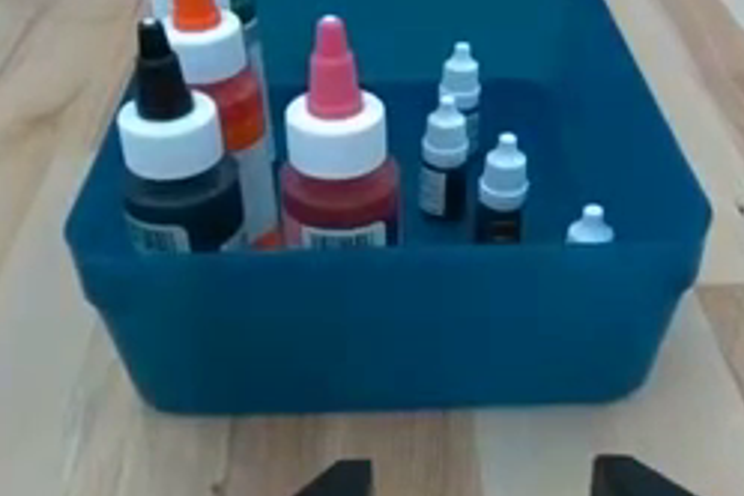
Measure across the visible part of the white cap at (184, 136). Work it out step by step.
Actual span: about 2.7 cm
Edges: (123, 145), (220, 131)
Apparent span = sqrt((220 - 123)^2 + (145 - 131)^2) = 98 px
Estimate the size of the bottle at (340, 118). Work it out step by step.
Actual span: about 6.1 cm
Edges: (340, 22), (340, 246)
Apparent span = 246 - 22 = 224 px
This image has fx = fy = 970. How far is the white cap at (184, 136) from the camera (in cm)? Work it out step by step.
Distance from the camera = focal length * actual span / apparent span = 970 * 2.7 / 98 = 26.7 cm
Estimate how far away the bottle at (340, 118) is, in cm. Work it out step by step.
Distance from the camera = focal length * actual span / apparent span = 970 * 6.1 / 224 = 26.4 cm
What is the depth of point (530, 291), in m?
0.280
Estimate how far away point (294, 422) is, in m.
0.312
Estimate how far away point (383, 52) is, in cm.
49.1
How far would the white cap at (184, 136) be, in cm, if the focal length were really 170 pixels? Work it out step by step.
Distance from the camera = focal length * actual span / apparent span = 170 * 2.7 / 98 = 4.7 cm
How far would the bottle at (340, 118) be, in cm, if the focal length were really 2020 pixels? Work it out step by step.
Distance from the camera = focal length * actual span / apparent span = 2020 * 6.1 / 224 = 55.0 cm
